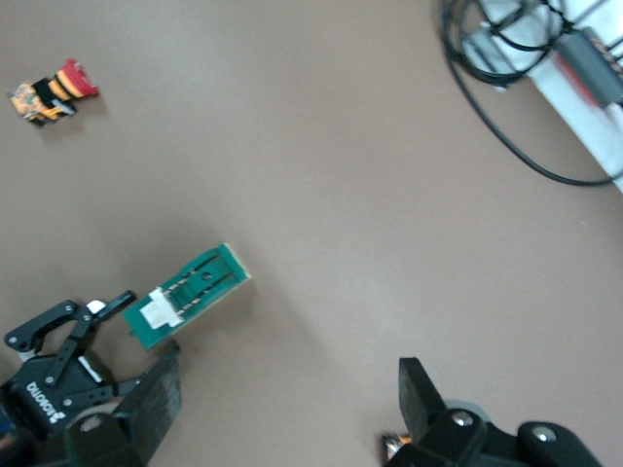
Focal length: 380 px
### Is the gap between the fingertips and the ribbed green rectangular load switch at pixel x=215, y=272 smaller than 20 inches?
Yes

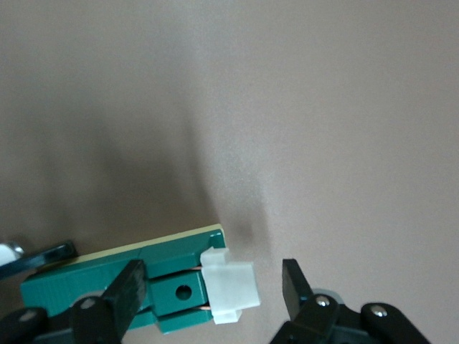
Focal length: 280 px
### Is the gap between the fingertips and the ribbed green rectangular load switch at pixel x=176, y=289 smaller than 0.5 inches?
No

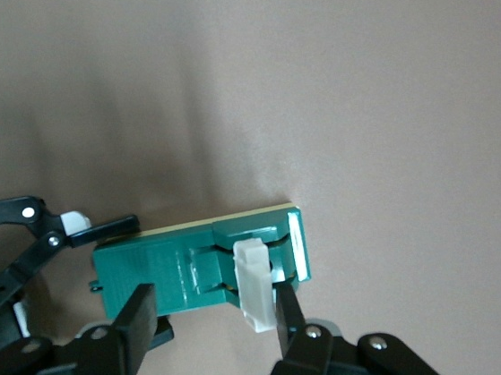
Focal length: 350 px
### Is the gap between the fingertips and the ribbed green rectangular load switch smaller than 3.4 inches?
Yes

